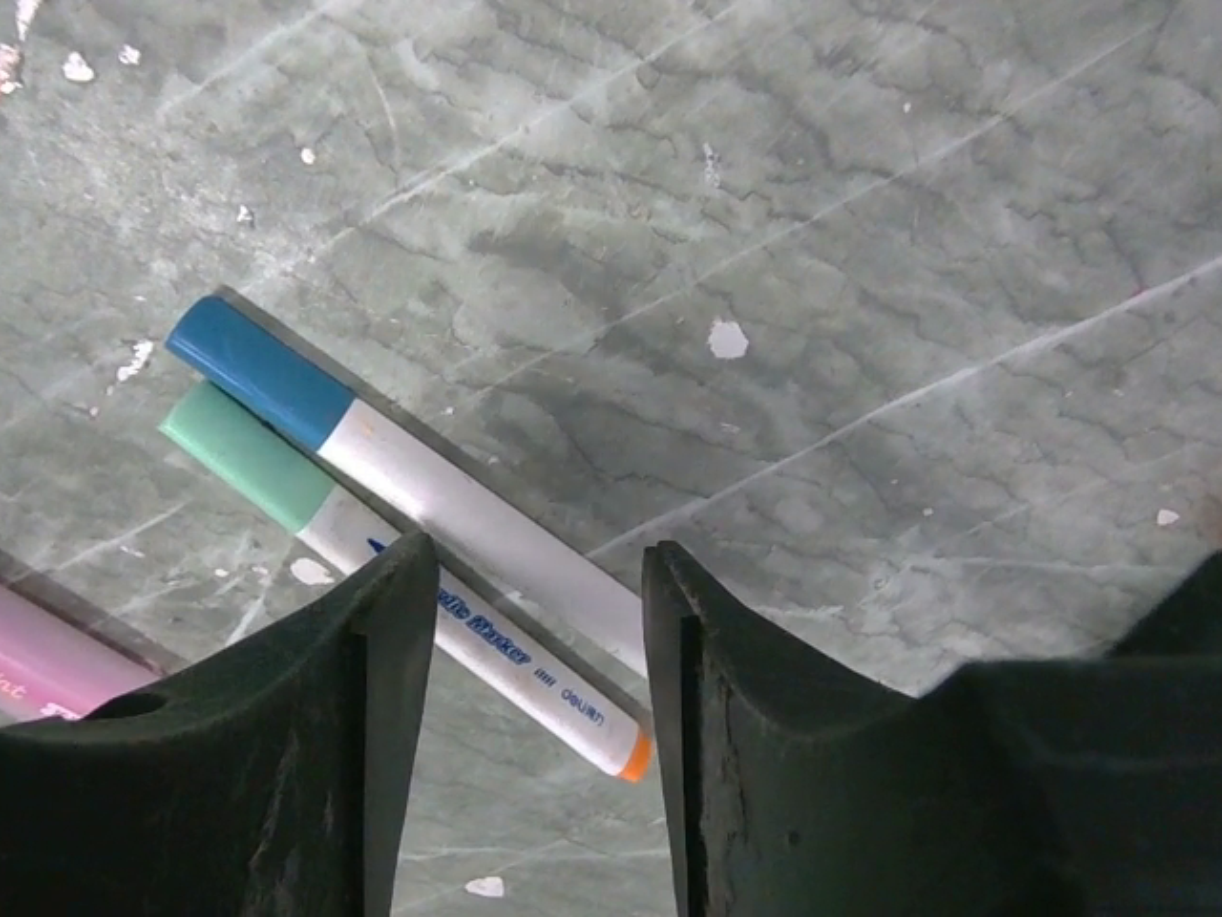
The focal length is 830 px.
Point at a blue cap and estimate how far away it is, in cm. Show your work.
Position in the image: (237, 354)
Endpoints: (184, 317), (334, 425)
Span in pixels = sqrt((334 - 184)^2 + (425 - 317)^2) = 185 px
Actual span ≈ 3.0 cm
Depth = focal length * actual span / span in pixels = 830 * 3.0 / 185 = 13.5 cm
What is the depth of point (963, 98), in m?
0.127
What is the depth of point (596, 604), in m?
0.159
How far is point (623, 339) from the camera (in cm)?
14.5
